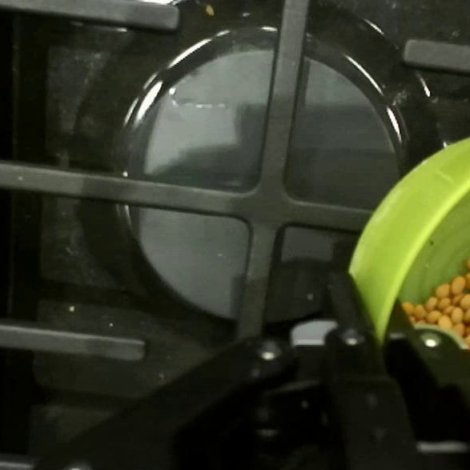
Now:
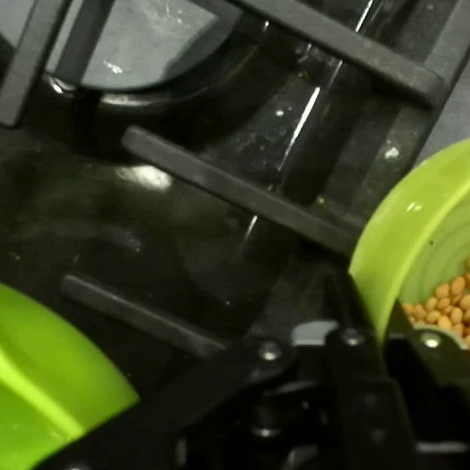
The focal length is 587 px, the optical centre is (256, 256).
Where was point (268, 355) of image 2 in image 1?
on the gripper
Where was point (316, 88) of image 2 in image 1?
hidden
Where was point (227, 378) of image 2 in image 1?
on the gripper
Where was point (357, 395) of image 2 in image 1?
on the gripper
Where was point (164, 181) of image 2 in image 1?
hidden
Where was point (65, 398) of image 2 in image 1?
out of view
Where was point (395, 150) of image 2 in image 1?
out of view
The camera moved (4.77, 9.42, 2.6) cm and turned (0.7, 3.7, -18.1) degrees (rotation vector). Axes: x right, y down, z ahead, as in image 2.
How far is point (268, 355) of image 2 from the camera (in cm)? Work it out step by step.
In image 1: it moves with the camera, so can't triangulate
Depth ≈ 11.8 cm
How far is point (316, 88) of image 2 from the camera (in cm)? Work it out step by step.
In image 1: hidden, so can't triangulate
Depth ≈ 26.3 cm
